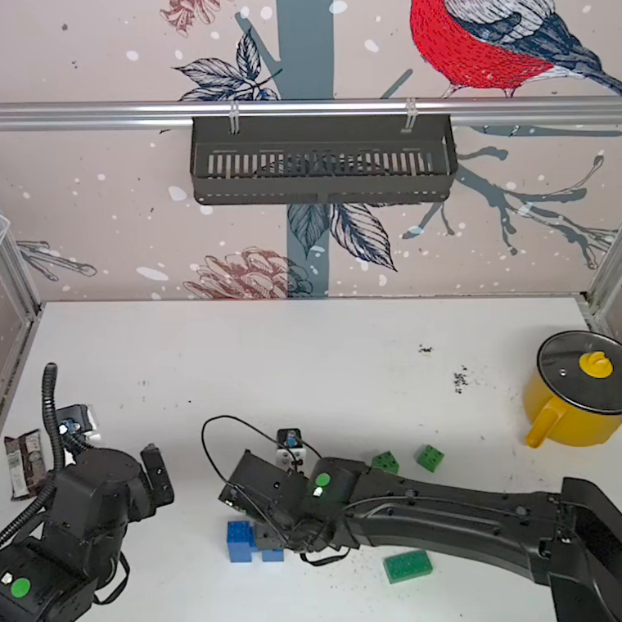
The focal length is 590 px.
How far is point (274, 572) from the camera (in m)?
0.886
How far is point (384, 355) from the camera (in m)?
1.140
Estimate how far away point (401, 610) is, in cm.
84.6
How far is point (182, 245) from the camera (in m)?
1.181
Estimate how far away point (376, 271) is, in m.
1.228
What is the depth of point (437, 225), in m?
1.151
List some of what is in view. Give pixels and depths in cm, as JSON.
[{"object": "yellow pot with lid", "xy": [583, 387], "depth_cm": 94.8}]
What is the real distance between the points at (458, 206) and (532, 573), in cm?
79.7
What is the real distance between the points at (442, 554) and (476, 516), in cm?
5.1
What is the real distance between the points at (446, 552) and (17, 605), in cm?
36.1
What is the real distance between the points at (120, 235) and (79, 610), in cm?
80.4
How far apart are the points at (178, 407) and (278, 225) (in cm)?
39.7
